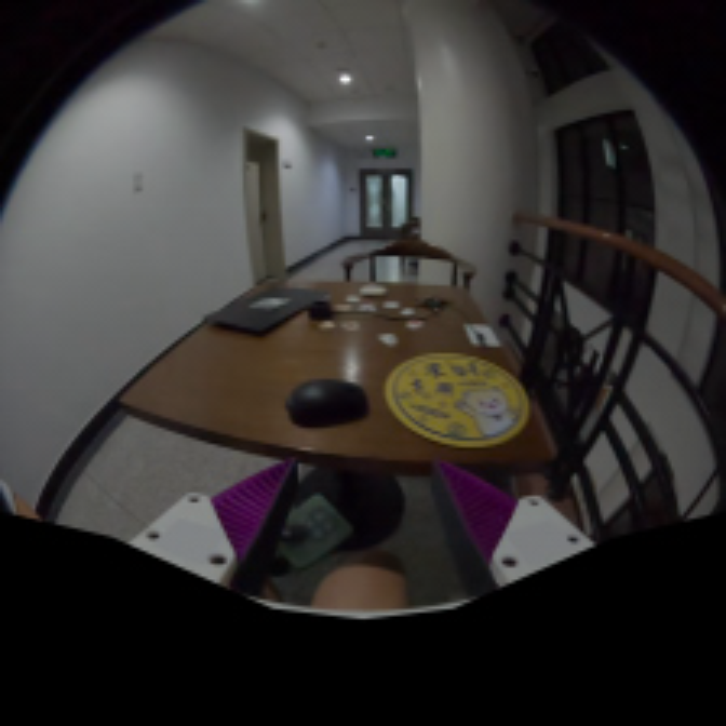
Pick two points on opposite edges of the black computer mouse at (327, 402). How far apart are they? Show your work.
Real size: about 5.7 cm
Edge pixels: (327, 380), (327, 426)
Size in the image = 426 - 380 = 46 px
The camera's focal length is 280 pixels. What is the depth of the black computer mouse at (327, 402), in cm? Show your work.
Distance from the camera = focal length * real size / size in the image = 280 * 5.7 / 46 = 34.7 cm
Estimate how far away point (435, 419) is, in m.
0.351
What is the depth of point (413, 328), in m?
0.598
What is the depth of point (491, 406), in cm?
36.7
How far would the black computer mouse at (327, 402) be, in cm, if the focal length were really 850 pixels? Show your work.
Distance from the camera = focal length * real size / size in the image = 850 * 5.7 / 46 = 105.3 cm
